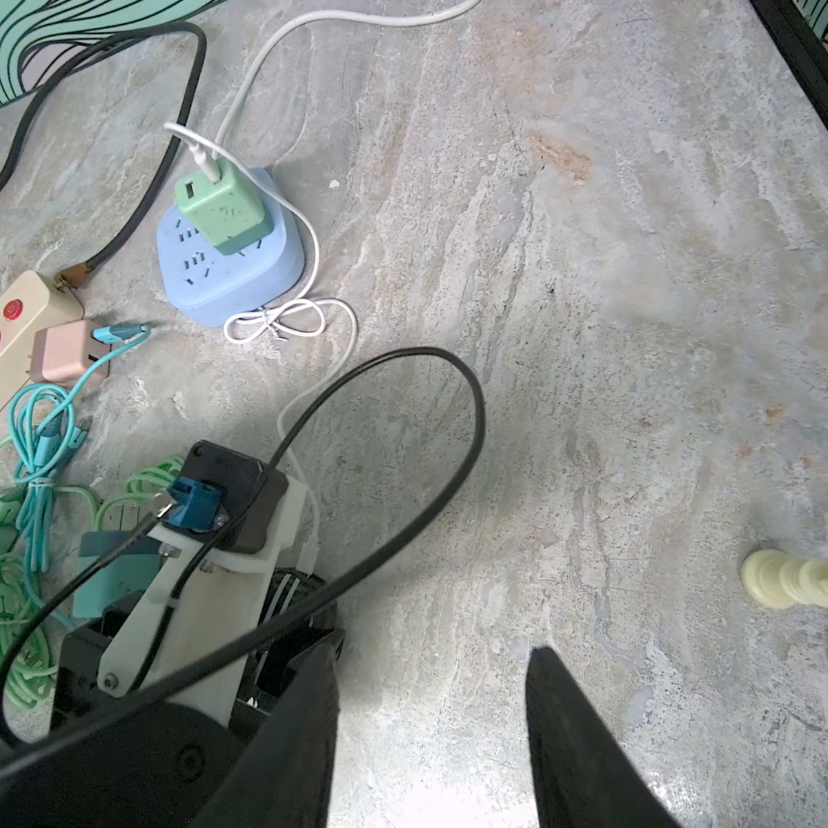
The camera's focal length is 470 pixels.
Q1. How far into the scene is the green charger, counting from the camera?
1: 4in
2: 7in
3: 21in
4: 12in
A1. 4

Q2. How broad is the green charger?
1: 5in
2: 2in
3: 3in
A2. 2

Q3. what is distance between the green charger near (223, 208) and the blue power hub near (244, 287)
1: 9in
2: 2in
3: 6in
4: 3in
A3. 2

